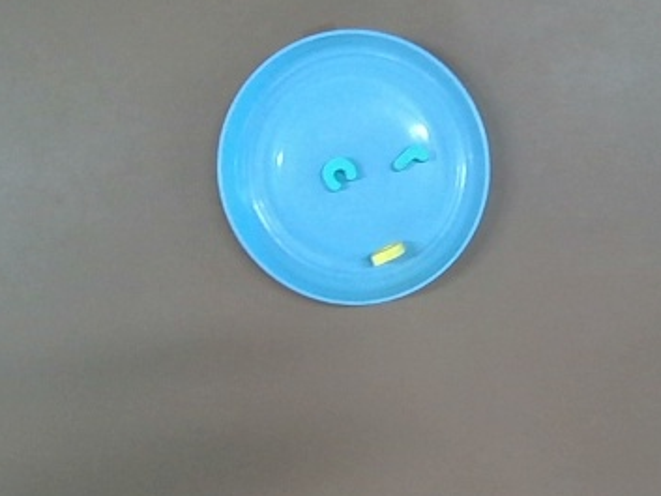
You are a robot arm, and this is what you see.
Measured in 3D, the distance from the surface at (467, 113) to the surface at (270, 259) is 7 inches.
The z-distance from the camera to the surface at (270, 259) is 22 inches.
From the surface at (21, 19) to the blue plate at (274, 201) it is 9 inches.
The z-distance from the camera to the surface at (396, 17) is 21 inches.
